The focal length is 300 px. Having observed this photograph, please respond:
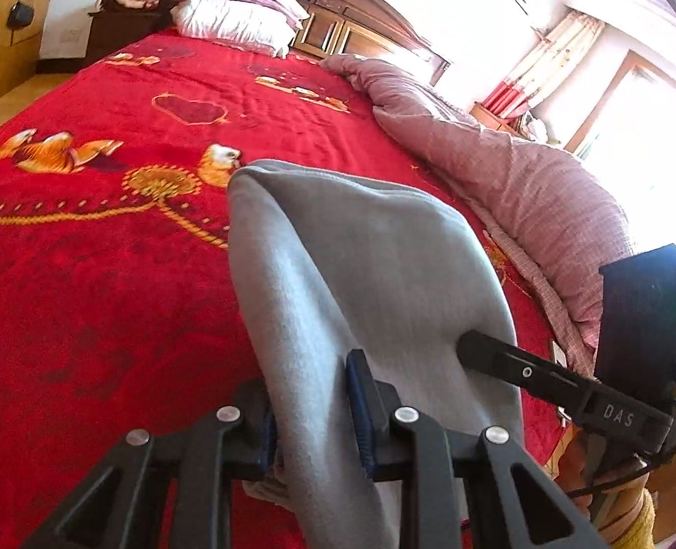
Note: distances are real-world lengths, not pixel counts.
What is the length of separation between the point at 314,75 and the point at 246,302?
1307 mm

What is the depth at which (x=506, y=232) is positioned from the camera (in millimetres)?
656

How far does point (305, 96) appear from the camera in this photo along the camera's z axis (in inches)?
29.86

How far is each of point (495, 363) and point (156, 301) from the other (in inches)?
8.47

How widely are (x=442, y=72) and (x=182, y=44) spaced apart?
6.528 ft

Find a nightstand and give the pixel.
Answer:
[120,33]

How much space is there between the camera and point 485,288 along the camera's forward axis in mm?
158

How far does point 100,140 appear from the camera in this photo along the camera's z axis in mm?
255

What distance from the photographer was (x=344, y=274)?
14.2cm

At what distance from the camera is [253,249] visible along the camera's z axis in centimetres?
11.9

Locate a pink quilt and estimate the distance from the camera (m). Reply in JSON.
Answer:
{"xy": [523, 180], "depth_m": 0.570}

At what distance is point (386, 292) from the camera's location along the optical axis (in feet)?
0.479

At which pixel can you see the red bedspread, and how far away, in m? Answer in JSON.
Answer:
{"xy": [80, 288], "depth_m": 0.155}

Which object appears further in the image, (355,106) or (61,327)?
(355,106)

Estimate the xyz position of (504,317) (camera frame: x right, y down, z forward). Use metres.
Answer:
(0.098, 0.024, 0.156)

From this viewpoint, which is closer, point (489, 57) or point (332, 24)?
point (332, 24)

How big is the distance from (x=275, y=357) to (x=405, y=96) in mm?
957

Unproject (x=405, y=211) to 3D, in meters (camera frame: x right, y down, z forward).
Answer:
(0.037, -0.035, 0.160)

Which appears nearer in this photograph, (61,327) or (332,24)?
(61,327)

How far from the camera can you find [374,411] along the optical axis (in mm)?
80
